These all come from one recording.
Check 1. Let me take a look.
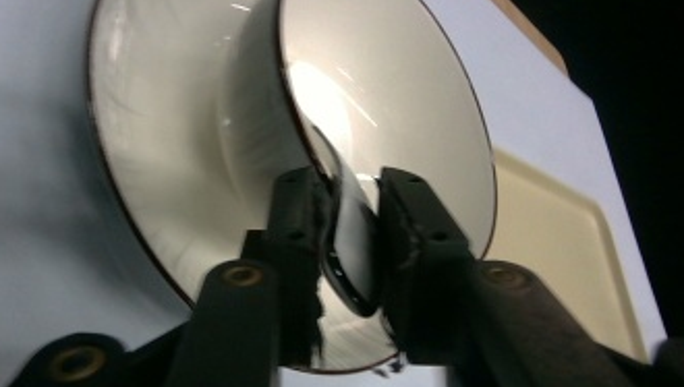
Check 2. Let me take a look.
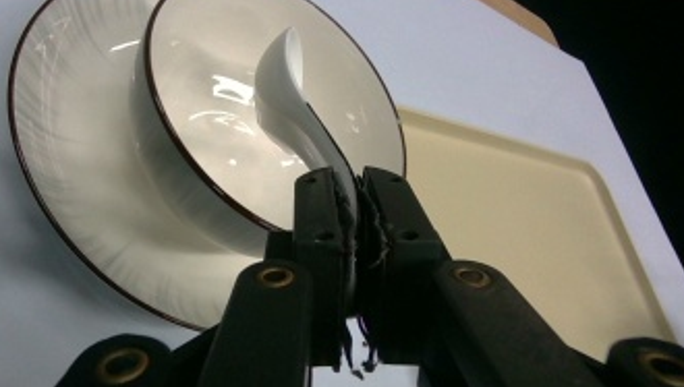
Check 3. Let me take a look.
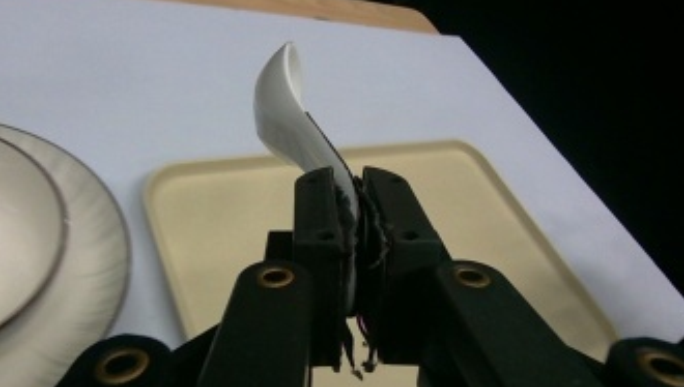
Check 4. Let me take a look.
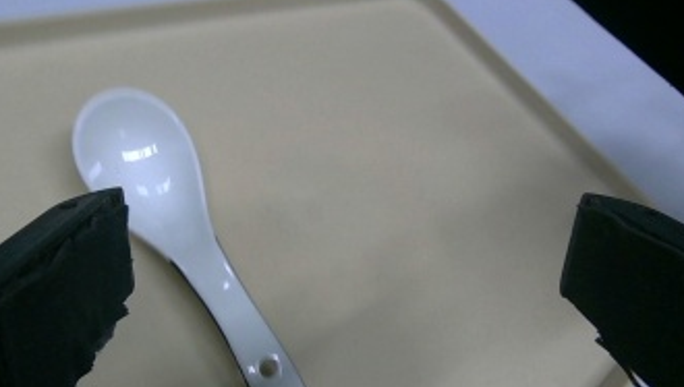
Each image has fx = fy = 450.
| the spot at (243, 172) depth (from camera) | 20 cm |
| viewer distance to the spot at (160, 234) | 16 cm |
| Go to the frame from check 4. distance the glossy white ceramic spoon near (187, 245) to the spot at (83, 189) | 5 cm |
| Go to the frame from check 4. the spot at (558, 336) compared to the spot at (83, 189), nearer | The spot at (83, 189) |
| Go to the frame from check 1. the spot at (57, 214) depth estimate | 12 cm |
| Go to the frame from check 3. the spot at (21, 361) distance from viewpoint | 20 cm |
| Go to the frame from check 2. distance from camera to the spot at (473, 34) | 51 cm |
